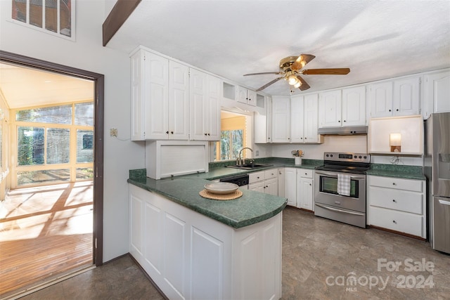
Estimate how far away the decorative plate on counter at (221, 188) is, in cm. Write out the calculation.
Endpoints: (204, 188), (238, 188)
Actual size: about 28.5 cm
Size in the image = 238 - 204 = 34 px
Focal length: about 180 px
Depth = focal length * actual size / size in the image = 180 * 28.5 / 34 = 150.9 cm
